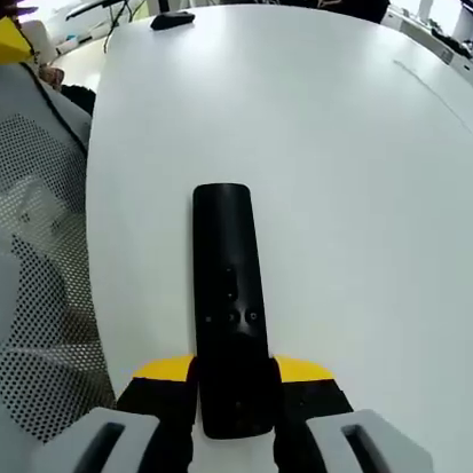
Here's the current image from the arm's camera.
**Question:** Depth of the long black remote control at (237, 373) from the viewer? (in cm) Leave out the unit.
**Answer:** 10.9

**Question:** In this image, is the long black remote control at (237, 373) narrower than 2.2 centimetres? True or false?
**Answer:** false

